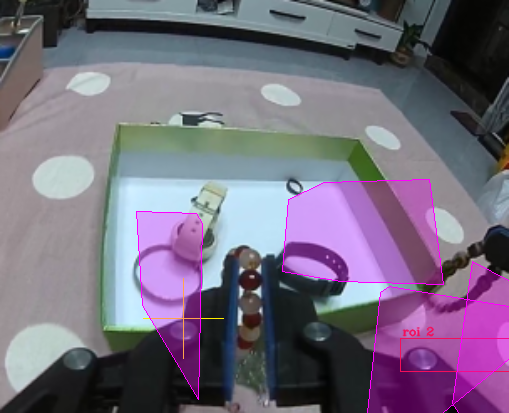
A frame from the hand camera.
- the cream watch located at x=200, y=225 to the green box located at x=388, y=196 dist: 20.0 cm
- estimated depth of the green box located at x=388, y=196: 34.4 cm
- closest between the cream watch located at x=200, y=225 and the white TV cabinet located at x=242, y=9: the cream watch
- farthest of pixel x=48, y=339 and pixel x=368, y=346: pixel x=368, y=346
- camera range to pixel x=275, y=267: 11.5 cm
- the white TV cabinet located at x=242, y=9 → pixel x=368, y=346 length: 185.7 cm
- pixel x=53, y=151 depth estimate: 35.5 cm
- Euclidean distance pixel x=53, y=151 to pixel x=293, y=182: 29.5 cm
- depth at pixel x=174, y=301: 27.6 cm
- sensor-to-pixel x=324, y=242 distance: 36.5 cm
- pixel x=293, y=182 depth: 41.6 cm
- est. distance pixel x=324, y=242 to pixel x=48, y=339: 28.5 cm
